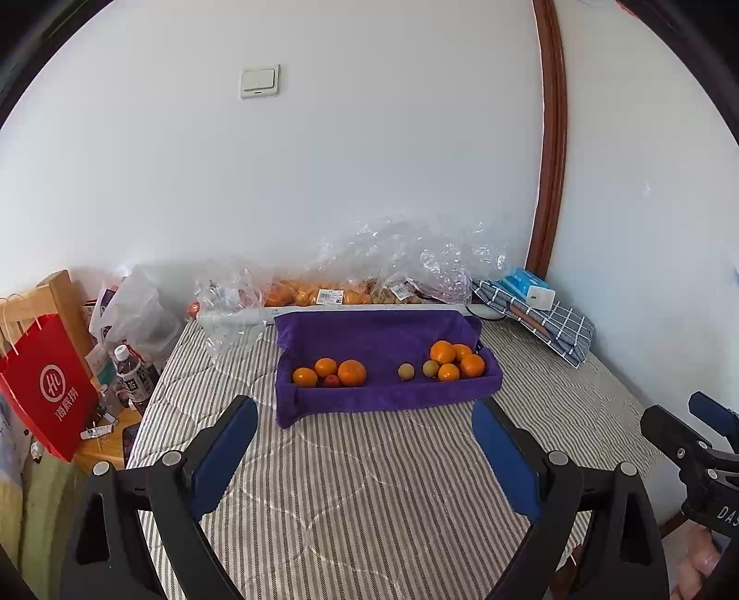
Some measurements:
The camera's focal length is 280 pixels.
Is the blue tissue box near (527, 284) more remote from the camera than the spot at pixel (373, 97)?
yes

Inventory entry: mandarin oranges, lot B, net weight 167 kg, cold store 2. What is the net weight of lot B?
The net weight of lot B is 167 kg.

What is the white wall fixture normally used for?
Switching lights on and off

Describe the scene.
Orange and brownish round fruits sit in two groups on a purple cloth, which lies on a striped, quilted surface. Clear plastic bags, some holding orange fruit, are behind it against a white wall. A red bag and a bottle are on the left, and a checkered cloth and a blue and white package are on the right.

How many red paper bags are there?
There is one red paper bag.

